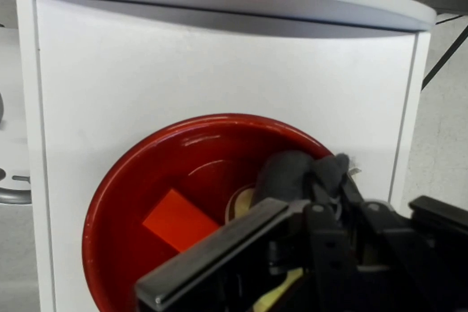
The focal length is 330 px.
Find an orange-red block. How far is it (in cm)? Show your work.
Position in the image: (181, 220)
Endpoints: (165, 242), (195, 206)
Span in pixels = √((195 − 165)² + (242 − 206)²) = 47 px
True span ≈ 3.0 cm
Depth = focal length × true span ÷ span in pixels = 330 × 3.0 ÷ 47 = 21.1 cm
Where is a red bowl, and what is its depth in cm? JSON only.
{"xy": [116, 214], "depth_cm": 19.8}
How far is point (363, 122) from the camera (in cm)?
23.3
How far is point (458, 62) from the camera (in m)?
1.155
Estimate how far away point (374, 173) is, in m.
0.243
